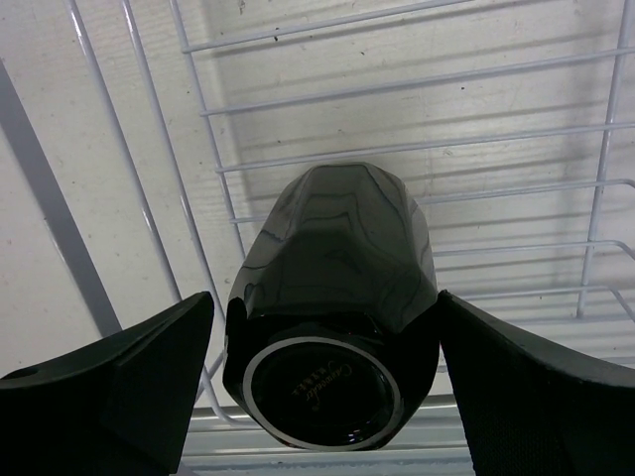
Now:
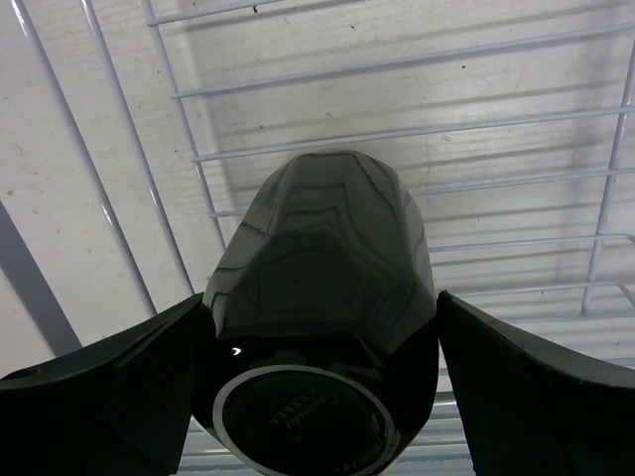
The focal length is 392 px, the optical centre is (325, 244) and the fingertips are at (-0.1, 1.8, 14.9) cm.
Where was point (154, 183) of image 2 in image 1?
[184, 191]
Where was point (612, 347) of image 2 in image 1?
[610, 351]
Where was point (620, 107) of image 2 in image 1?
[605, 124]
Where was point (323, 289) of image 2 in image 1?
[337, 278]
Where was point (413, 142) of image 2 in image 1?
[417, 155]
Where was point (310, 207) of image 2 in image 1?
[325, 213]
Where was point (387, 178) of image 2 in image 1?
[394, 187]
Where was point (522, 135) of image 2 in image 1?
[517, 149]
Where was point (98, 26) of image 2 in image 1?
[143, 52]
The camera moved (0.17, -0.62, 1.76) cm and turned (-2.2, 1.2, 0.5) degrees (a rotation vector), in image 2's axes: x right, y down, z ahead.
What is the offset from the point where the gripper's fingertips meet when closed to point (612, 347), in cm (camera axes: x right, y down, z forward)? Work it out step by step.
Match in image 1: (610, 351)
Lens distortion: small
Without the rotation = (610, 351) rotated by (2.2, -1.2, -0.5) degrees = (596, 331)
Shift in x = 596 - 612 = -16 px
Pixels from centre = 596 - 325 = 271 px
Depth = (focal length * move right - pixels from centre * move ahead) / shift = (392 * 0.17 - 271 * 1.76) / (-16) = (66.64 - 476.96) / (-16) = -410.32 / (-16) = 25.6 cm
Right of the camera ~ 19.1 cm
Down from the camera ~ 6.9 cm
From the fingertips = (right, down, depth) - fingertips = (19.1, 6.9, 25.6) - (-0.1, 1.8, 14.9) = (19.2, 5.1, 10.7) cm
Between the fingers? no
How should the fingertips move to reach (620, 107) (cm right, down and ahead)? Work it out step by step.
Match in image 1: (605, 124)
Lens distortion: small
Without the rotation = (605, 124) rotated by (2.2, -1.2, -0.5) degrees = (595, 107)
Shift in x = 595 - 620 = -25 px
Pixels from centre = 595 - 325 = 270 px
Depth = (focal length * move right - pixels from centre * move ahead) / shift = (392 * 0.17 - 270 * 1.76) / (-25) = (66.64 - 475.2) / (-25) = -408.56 / (-25) = 16.3 cm
Right of the camera ~ 12.5 cm
Down from the camera ~ -5.8 cm
From the fingertips = (right, down, depth) - fingertips = (12.5, -5.8, 16.3) - (-0.1, 1.8, 14.9) = (12.6, -7.6, 1.4) cm
Between the fingers? no
